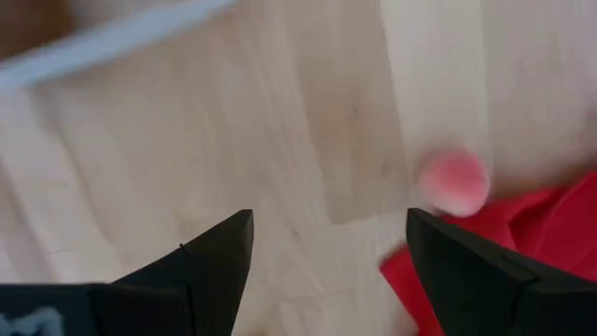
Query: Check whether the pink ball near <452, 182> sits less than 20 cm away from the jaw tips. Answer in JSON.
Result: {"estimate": true}
